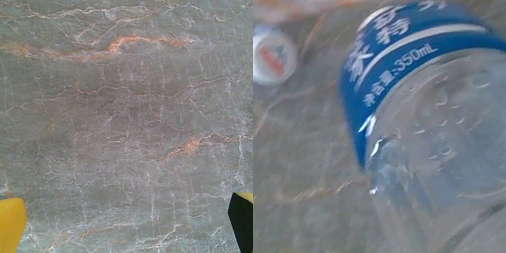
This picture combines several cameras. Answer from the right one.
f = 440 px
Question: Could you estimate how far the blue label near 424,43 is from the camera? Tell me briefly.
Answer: Maybe 14.4 cm.

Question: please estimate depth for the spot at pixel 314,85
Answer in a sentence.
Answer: The camera is 29.2 cm from the spot at pixel 314,85.

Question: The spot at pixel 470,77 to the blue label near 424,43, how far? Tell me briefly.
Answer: Estimated: 1.9 cm.

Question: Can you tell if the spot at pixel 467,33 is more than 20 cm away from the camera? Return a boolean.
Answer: false

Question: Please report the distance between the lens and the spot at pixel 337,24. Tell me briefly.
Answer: 29.4 cm.

